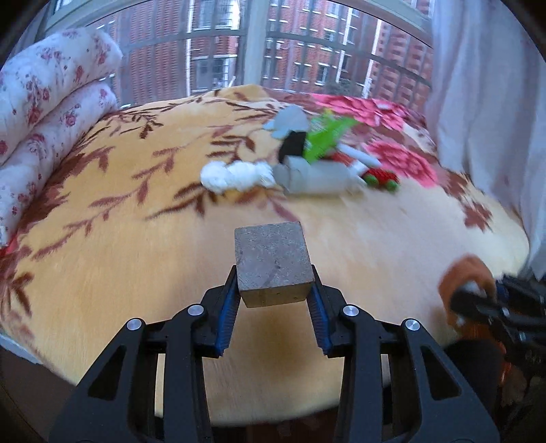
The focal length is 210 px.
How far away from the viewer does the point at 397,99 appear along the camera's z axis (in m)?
0.701

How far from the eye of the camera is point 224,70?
573mm

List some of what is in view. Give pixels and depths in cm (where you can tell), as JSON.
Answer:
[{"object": "barred window", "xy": [253, 44]}, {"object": "blanket", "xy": [143, 245], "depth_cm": 16.1}]

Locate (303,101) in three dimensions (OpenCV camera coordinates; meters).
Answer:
(0.089, -0.368, 0.560)

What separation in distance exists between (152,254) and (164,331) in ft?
0.360

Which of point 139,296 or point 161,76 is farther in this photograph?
point 161,76

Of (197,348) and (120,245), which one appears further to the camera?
(120,245)

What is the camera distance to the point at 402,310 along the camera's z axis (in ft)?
0.449

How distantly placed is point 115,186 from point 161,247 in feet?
0.504

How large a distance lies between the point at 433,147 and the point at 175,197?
0.719 m

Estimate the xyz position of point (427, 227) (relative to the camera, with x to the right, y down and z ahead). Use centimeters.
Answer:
(20.9, 0.8, 23.2)

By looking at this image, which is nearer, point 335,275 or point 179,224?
point 335,275

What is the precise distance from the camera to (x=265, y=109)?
463mm

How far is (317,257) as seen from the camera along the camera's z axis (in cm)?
17.4

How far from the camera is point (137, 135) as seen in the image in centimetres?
31.7

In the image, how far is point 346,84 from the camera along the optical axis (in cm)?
66.1

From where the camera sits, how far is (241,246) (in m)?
0.100

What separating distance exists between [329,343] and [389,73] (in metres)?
0.981
